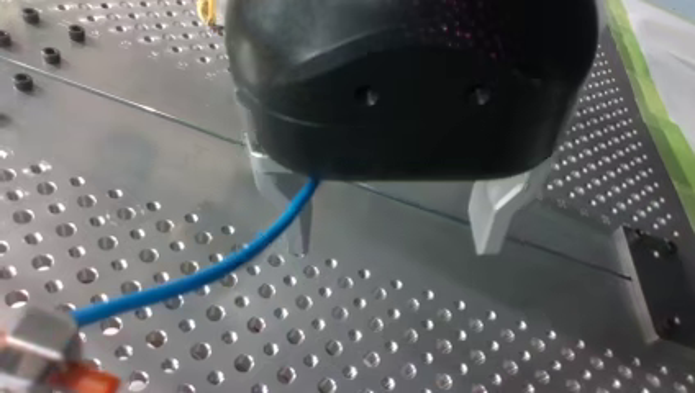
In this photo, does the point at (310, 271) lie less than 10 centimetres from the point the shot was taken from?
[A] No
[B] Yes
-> [A]
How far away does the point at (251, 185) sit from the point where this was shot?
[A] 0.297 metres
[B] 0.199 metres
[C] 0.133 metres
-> [A]
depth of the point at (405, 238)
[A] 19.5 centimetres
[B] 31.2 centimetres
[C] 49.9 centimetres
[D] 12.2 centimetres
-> [B]
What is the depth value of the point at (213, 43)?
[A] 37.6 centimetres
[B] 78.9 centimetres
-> [A]
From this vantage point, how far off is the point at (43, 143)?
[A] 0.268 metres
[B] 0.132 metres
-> [A]
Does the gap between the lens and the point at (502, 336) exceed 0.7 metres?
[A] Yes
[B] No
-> [B]
